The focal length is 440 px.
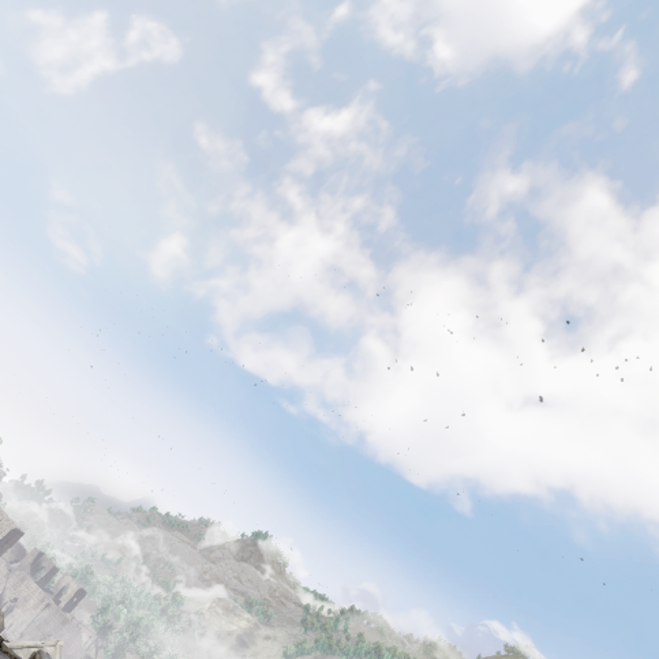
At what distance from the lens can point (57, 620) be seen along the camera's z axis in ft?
239

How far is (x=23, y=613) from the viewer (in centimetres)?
7159

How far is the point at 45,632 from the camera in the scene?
71.6 meters

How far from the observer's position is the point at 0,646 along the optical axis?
811cm

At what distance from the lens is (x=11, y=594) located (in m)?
72.0

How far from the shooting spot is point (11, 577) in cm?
7293

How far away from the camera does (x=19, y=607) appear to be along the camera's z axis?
71619mm

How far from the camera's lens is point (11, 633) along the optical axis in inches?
2754
